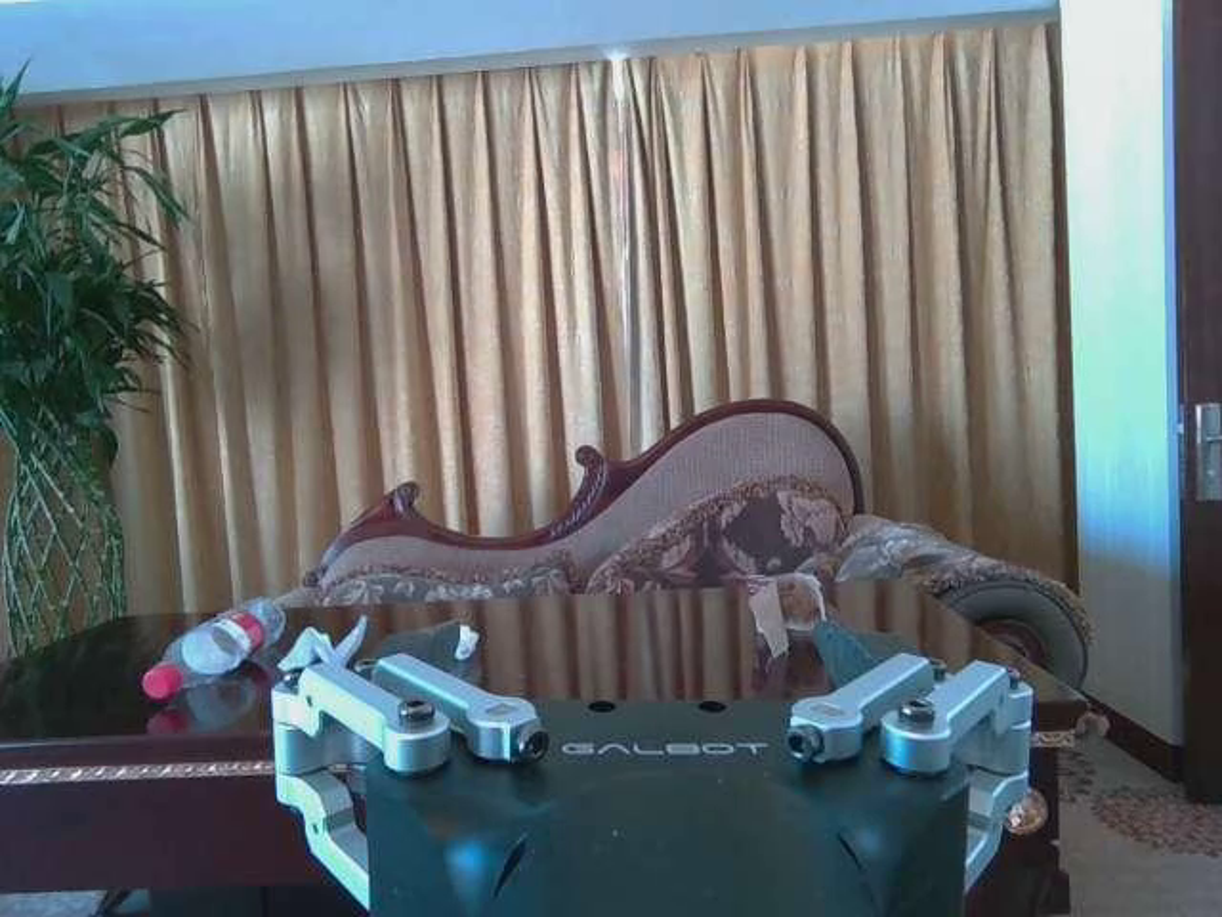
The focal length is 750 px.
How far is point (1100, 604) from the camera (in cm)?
225.5
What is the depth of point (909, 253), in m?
2.741
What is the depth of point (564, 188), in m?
2.742
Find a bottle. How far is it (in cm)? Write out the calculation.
Pixel: (214, 648)
Edge pixels: (200, 626), (224, 674)
Size in pixels = sqrt((224 - 200)^2 + (674 - 626)^2) = 54 px
Physical size: about 6.0 cm
Depth = focal length * physical size / size in pixels = 750 * 6.0 / 54 = 83.3 cm
